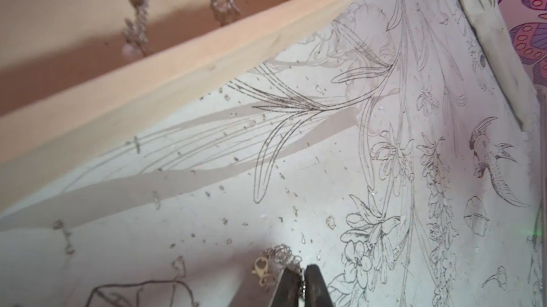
Operator: fingertip offset to the jewelry display stand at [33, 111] in gripper frame? No need to be exact.
Robot: 0.05 meters left, then 0.07 meters up, then 0.02 meters back
